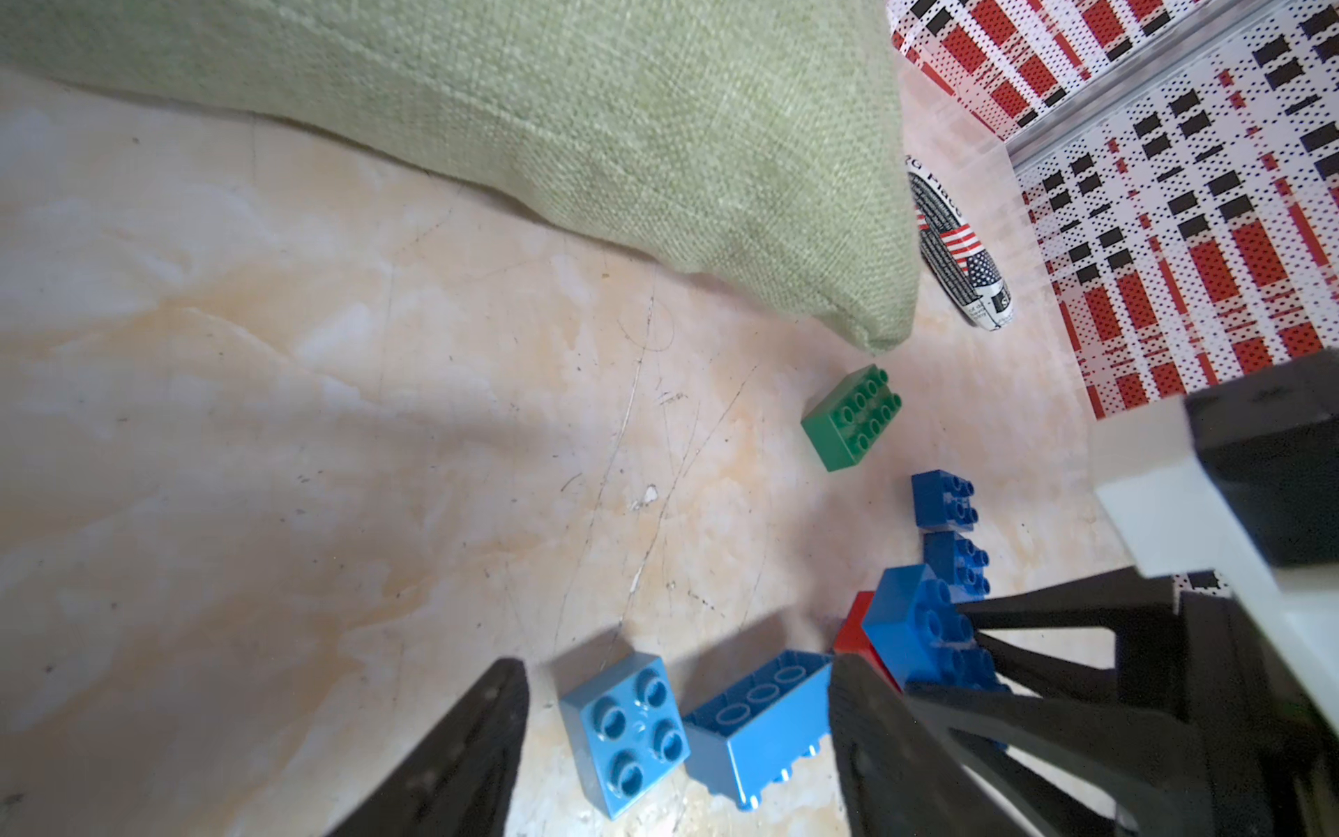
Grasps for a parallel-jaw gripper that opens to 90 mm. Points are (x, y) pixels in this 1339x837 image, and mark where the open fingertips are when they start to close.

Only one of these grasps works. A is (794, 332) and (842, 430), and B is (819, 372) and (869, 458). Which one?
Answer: B

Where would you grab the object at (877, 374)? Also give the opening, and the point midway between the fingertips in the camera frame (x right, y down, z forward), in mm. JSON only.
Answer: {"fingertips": [[817, 376], [866, 459]], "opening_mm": 55, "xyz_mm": [97, 2, 273]}

